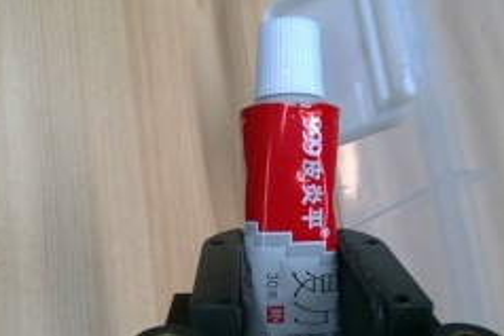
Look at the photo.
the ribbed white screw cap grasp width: 1.3 cm
